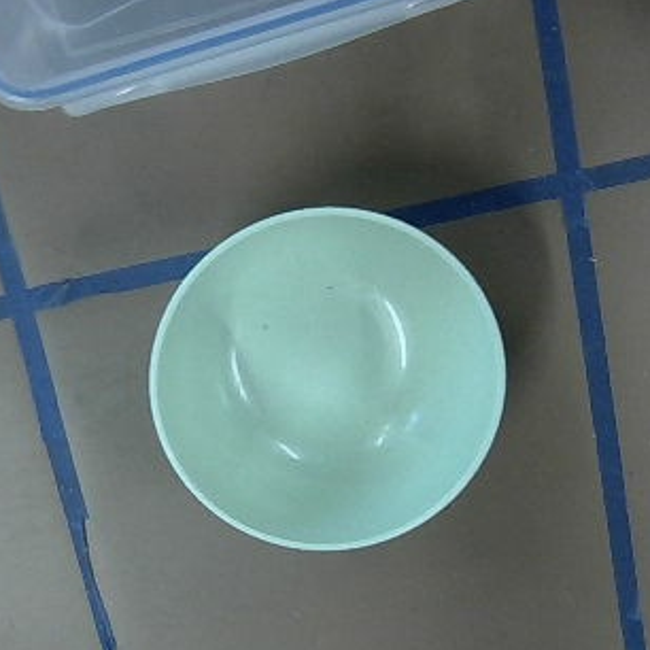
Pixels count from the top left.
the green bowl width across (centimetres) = 13.6
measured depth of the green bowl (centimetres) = 42.8
